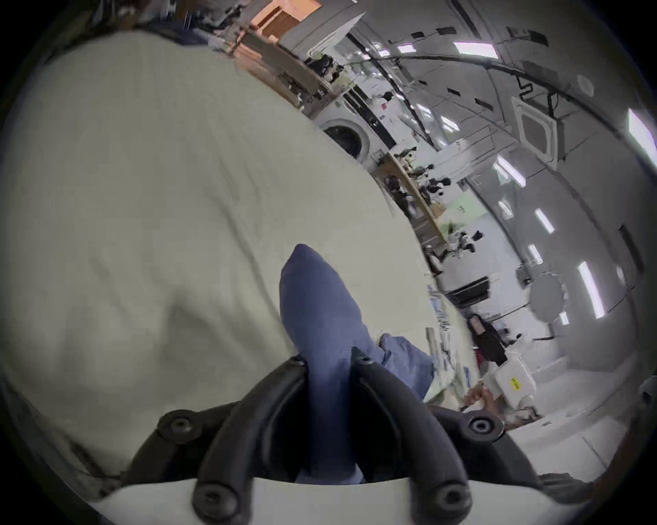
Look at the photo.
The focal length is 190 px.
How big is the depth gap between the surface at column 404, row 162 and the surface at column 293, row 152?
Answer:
5383 mm
